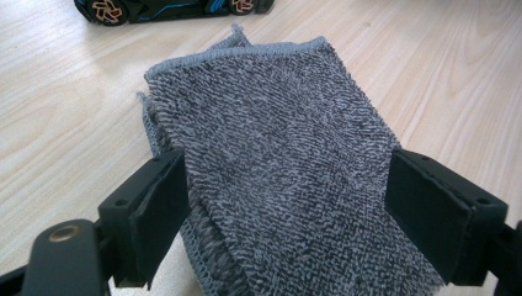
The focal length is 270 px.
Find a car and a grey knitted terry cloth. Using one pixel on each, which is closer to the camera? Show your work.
Car: at (110, 12), depth: about 17.4 cm
Grey knitted terry cloth: at (291, 232), depth: about 11.0 cm
Comparison: 11.0 < 17.4
Answer: grey knitted terry cloth
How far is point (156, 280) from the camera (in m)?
0.12
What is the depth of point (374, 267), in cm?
10.8
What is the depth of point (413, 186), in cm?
8.0
